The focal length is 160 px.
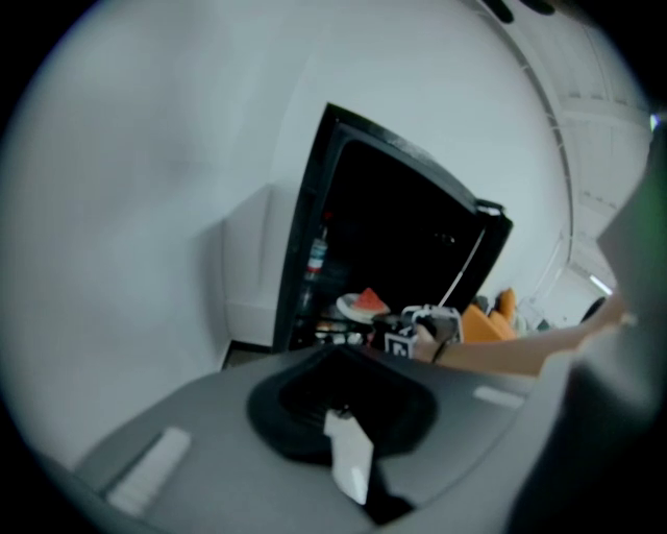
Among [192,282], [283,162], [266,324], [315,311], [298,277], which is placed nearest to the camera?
[298,277]

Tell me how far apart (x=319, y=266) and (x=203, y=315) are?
45.8 centimetres

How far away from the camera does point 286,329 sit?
0.916ft

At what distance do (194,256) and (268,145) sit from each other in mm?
417

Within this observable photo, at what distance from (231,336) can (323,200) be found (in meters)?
0.892

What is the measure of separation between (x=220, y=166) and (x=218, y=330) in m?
0.652

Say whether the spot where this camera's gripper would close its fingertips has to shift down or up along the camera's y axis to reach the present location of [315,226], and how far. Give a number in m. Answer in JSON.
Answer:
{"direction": "up", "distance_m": 0.106}

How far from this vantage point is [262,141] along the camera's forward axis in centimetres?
40.6

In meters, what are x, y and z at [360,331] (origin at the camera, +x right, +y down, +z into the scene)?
(0.095, 0.241, 0.566)

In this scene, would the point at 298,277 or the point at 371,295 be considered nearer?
the point at 298,277

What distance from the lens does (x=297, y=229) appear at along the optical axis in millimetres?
198

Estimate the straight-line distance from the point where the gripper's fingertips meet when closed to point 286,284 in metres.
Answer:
0.153

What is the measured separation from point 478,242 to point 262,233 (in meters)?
0.656

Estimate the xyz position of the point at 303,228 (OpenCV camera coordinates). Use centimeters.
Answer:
(-4.0, -5.0, 19.9)

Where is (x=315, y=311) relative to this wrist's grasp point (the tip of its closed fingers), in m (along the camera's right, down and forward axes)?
(-0.088, 0.127, 0.518)

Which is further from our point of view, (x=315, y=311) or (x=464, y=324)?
(x=464, y=324)

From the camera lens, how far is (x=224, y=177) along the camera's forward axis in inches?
16.38

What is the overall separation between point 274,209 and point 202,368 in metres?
0.675

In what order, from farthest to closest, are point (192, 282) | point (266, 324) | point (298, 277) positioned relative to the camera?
1. point (266, 324)
2. point (192, 282)
3. point (298, 277)

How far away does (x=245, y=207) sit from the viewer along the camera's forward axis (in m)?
0.492

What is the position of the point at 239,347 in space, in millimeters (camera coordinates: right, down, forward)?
(-552, 465, 769)

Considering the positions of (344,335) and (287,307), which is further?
(344,335)

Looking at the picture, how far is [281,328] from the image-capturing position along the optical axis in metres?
0.278

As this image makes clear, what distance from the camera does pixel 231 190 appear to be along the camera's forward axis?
45.4 cm

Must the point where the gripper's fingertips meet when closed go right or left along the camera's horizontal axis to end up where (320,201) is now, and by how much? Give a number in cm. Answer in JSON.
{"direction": "left", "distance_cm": 2.6}

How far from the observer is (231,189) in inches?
17.79

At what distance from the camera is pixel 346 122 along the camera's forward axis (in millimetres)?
145
